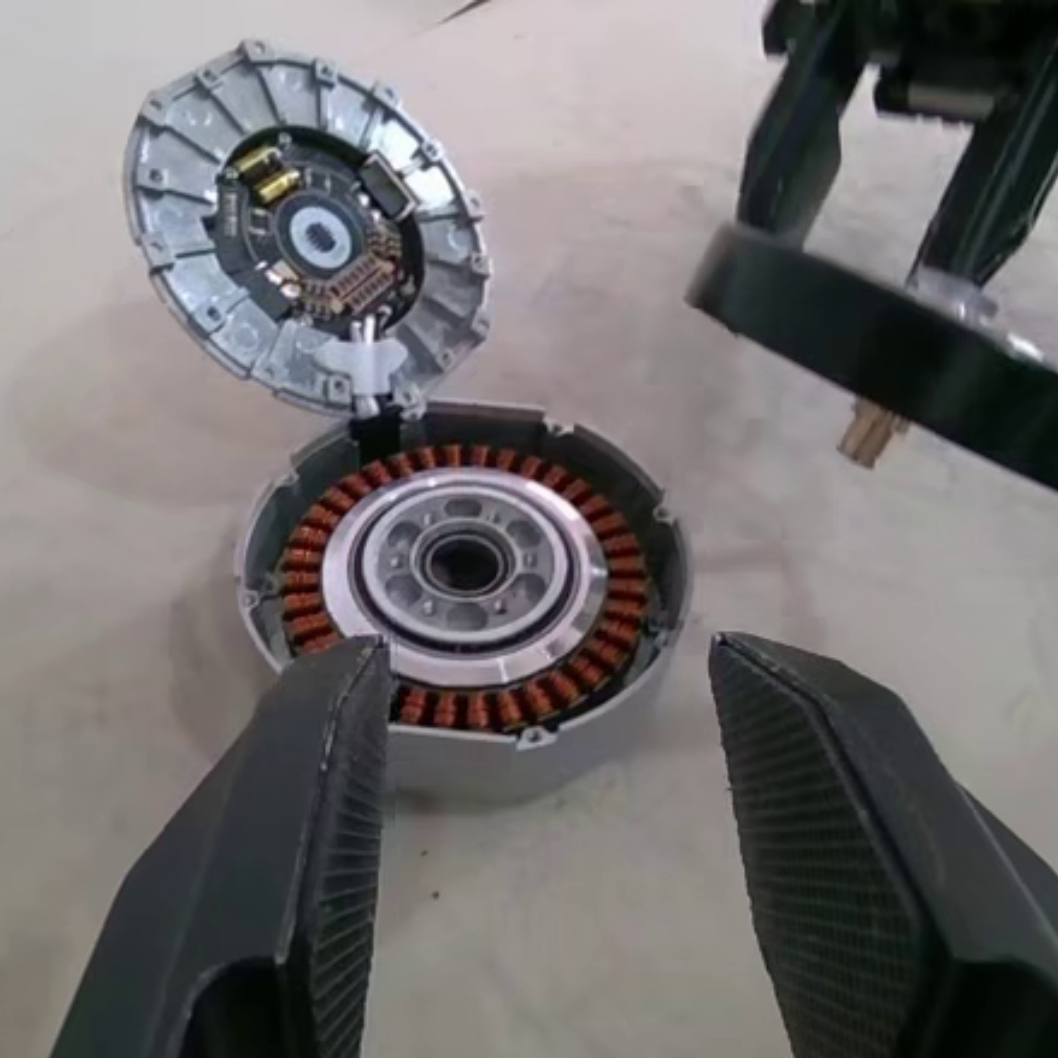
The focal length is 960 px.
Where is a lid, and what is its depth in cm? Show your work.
Pixel: (304, 227)
Edges: (178, 80), (437, 382)
Apparent span = sqrt((437 - 178)^2 + (382 - 80)^2) = 398 px
Real span: about 8.2 cm
Distance from the camera = focal length * real span / apparent span = 960 * 8.2 / 398 = 19.8 cm
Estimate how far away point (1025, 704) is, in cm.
21.4
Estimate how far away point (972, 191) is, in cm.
17.8
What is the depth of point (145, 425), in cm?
25.0
